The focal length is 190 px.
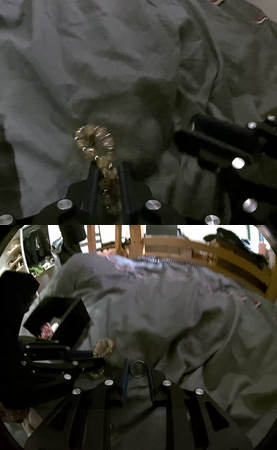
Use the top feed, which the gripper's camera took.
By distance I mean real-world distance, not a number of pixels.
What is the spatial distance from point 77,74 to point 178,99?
4.08 inches

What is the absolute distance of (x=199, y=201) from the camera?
143 mm

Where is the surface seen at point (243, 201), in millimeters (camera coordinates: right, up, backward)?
(53, -41, -75)

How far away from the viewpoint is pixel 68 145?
12.7 cm

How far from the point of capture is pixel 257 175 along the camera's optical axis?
8.2 centimetres

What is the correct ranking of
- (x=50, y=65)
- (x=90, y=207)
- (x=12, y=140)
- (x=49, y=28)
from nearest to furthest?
(x=90, y=207), (x=12, y=140), (x=50, y=65), (x=49, y=28)

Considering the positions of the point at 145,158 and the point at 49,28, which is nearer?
the point at 145,158

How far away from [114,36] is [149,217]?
0.171m

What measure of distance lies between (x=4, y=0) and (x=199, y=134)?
0.289 metres

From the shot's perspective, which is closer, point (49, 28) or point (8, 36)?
point (8, 36)

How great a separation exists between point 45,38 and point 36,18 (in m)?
0.037

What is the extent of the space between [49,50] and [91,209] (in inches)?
5.41

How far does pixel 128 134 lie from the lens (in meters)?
0.143

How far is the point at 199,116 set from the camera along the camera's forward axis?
0.466ft

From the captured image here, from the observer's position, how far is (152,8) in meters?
0.247

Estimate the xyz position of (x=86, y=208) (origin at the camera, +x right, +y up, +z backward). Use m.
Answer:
(-0.021, -0.041, -0.073)

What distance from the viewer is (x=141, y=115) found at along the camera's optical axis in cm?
15.3

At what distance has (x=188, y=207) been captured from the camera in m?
0.138

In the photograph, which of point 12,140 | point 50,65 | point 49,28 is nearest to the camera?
point 12,140

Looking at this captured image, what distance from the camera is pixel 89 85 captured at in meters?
0.148

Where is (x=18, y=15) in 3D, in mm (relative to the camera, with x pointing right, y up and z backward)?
(-145, 127, -182)

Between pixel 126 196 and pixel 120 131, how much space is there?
63mm
